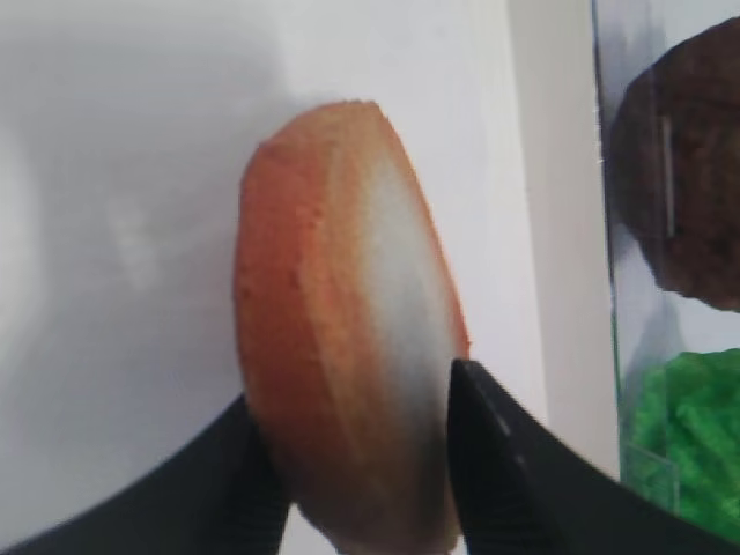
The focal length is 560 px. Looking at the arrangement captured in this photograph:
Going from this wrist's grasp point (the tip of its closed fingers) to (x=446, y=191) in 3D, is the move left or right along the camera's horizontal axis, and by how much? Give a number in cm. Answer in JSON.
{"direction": "right", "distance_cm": 2.1}

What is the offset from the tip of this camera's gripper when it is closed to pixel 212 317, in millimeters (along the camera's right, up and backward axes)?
(-39, 12, -15)

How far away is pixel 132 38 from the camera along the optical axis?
0.120 metres

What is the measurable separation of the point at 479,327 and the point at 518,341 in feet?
0.058

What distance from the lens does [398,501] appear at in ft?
0.302

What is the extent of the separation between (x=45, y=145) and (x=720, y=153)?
20.8 centimetres

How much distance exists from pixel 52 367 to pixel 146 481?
0.063m

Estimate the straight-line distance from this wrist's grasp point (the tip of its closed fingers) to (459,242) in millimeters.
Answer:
65

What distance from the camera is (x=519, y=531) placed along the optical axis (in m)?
0.071

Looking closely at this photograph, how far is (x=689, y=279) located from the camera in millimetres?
217

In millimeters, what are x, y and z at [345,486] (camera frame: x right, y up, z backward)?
(-4, -36, -86)

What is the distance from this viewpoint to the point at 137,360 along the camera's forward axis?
13.0 centimetres

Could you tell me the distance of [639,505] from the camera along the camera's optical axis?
0.222ft

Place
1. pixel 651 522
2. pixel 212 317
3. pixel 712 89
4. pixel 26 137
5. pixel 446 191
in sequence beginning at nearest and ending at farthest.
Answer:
pixel 651 522, pixel 26 137, pixel 212 317, pixel 446 191, pixel 712 89

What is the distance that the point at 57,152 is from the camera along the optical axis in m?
0.117

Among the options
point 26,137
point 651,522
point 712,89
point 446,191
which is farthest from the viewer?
point 712,89

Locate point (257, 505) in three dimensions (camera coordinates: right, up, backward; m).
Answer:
(-0.017, -0.037, -0.084)

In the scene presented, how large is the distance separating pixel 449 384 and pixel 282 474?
43 millimetres

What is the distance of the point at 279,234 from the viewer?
83 mm

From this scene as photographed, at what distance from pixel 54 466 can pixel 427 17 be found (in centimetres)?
14.3

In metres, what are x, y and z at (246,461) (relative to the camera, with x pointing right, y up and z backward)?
(-0.017, -0.029, -0.079)

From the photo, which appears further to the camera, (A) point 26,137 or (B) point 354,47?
(B) point 354,47

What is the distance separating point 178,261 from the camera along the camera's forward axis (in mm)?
131

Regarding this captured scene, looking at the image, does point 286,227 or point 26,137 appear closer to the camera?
point 286,227

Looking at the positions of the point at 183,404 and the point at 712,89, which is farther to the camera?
the point at 712,89

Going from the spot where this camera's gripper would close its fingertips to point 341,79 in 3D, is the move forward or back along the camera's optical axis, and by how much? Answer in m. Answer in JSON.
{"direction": "forward", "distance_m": 0.022}

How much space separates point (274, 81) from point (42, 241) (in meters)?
0.061
